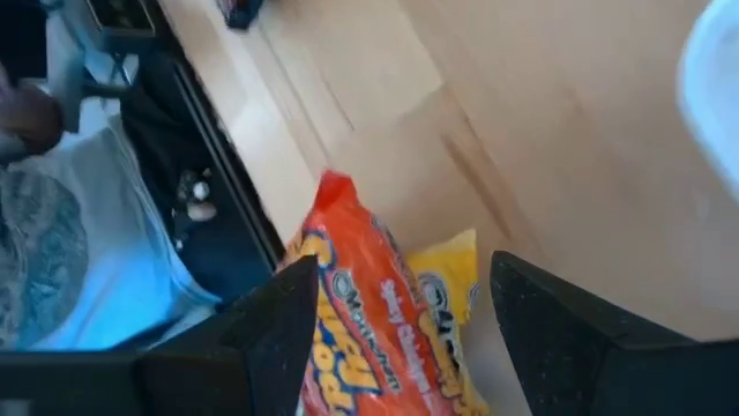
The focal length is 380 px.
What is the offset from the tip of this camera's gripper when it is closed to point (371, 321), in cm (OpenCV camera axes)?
(-1.0, 2.6, 3.5)

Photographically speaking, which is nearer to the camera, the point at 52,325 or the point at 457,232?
the point at 457,232

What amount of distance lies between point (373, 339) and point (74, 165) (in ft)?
2.081

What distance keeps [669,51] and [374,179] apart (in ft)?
0.498

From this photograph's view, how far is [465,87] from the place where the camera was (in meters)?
0.187

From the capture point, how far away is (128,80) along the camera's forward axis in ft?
1.958

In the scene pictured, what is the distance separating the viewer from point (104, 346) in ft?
2.105

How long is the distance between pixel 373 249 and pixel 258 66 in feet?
0.650

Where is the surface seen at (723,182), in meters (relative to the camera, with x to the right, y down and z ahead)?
(0.131, -0.009, 0.137)

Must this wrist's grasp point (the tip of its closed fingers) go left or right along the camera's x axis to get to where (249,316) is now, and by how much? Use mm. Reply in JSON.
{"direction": "left", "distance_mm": 32}

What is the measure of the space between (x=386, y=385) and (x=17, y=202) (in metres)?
0.653

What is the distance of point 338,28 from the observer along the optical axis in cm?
22.6

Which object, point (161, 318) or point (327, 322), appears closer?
point (327, 322)

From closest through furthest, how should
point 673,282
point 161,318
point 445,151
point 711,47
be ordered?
1. point 711,47
2. point 673,282
3. point 445,151
4. point 161,318

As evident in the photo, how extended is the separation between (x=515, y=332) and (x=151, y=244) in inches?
25.16

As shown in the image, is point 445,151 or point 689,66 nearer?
point 689,66

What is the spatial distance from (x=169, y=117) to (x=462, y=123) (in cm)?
54.4

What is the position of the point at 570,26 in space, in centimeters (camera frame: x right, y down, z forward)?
(8.4, -7.5, 15.4)

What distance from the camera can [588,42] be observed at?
0.152m

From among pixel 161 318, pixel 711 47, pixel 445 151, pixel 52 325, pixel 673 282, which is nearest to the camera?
pixel 711 47

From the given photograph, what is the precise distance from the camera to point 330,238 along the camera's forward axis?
0.148 m

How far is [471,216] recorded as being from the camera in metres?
0.202

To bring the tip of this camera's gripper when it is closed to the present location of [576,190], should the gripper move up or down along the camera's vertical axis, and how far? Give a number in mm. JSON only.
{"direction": "up", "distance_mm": 26}

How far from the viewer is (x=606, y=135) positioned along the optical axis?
0.510 feet

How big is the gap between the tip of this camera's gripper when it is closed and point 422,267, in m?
0.083

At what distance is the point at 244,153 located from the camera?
1.032 ft

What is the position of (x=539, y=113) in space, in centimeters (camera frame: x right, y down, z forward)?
(7.8, -4.2, 16.9)
